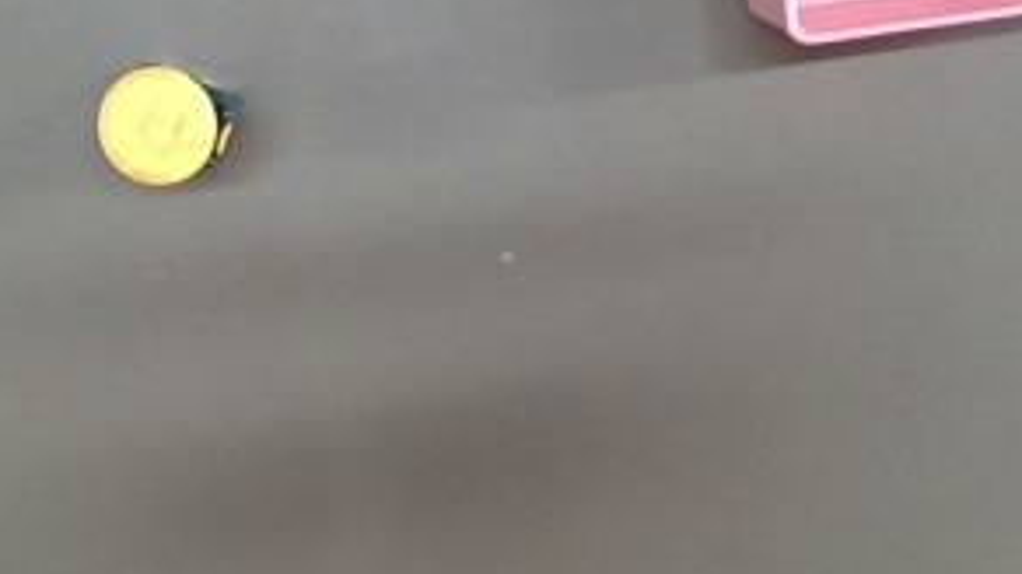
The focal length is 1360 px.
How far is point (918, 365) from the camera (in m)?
0.549
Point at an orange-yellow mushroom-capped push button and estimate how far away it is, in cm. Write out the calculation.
Position in the image: (166, 124)
Edge pixels: (103, 98), (219, 156)
Size in the image = √((219 - 103)² + (156 - 98)²) = 130 px
Real size ≈ 4.2 cm
Distance = focal length × real size / size in the image = 1360 × 4.2 / 130 = 43.9 cm
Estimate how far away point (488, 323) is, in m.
0.544
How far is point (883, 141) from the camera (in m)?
0.530
